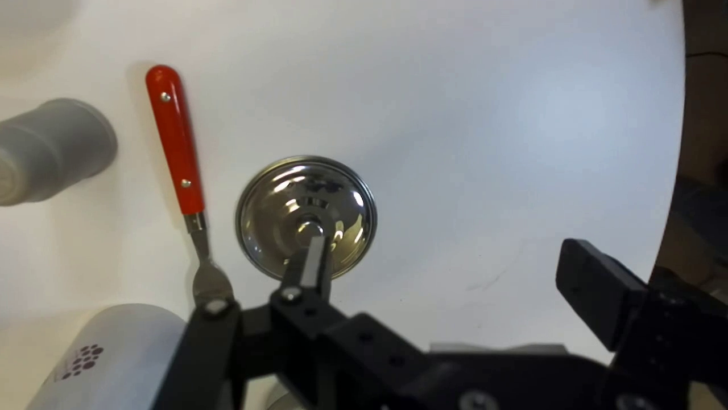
Seen from the camera, is the motion right or left when the hand shifts sideways from where the shiny lid is to where the red handle is?
left

Passing an item from the spot of the shiny lid to the spot of the red handle, which image direction does it move: right or left?
left

